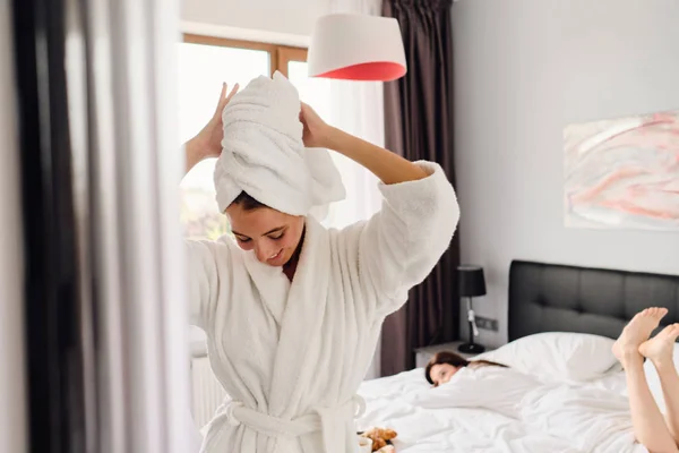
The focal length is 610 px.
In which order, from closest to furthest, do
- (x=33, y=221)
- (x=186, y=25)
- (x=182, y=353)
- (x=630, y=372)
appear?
(x=33, y=221) < (x=182, y=353) < (x=630, y=372) < (x=186, y=25)

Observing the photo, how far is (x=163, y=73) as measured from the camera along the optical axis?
328 millimetres

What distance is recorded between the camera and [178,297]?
13.5 inches

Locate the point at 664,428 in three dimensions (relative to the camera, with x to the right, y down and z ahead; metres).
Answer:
(1.01, 0.62, 1.90)

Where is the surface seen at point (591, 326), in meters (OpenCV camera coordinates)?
(1.26, 0.50, 3.07)

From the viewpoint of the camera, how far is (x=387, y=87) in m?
3.68

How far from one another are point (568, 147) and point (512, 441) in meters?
1.70

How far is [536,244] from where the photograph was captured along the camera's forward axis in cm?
345

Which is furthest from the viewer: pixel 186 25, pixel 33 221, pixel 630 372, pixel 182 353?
pixel 186 25

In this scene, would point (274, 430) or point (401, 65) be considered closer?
point (274, 430)

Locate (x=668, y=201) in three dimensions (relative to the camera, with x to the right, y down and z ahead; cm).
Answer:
(147, -11, 275)

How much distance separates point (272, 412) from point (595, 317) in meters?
2.47

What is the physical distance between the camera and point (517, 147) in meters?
3.54

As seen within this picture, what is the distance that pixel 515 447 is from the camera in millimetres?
2070

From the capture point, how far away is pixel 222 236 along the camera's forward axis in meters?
1.16

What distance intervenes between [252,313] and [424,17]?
319 centimetres

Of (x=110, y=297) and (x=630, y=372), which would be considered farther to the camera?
(x=630, y=372)

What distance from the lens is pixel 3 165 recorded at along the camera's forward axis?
27cm

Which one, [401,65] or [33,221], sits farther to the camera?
[401,65]

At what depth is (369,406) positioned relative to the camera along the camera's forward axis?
2582 mm

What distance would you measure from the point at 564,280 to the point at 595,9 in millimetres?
1375

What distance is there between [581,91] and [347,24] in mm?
1716

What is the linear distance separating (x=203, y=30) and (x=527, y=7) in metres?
1.79
